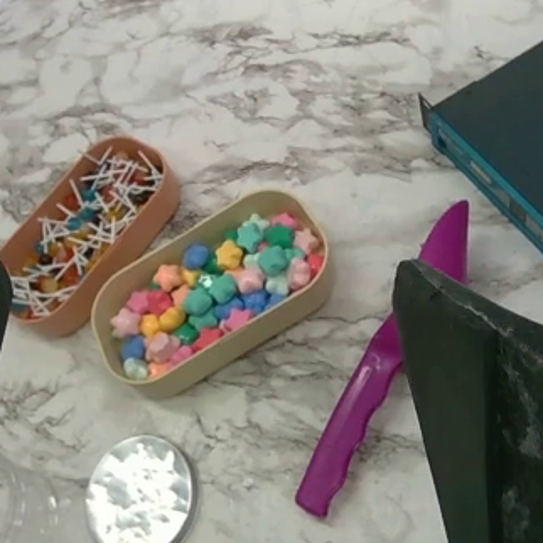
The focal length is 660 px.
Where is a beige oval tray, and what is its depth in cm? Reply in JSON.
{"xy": [268, 203], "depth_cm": 53.9}
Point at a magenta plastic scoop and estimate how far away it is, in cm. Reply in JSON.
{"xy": [444, 250], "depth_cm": 43.8}
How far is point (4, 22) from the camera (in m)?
0.882
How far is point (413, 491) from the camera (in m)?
0.414
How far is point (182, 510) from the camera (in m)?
0.445
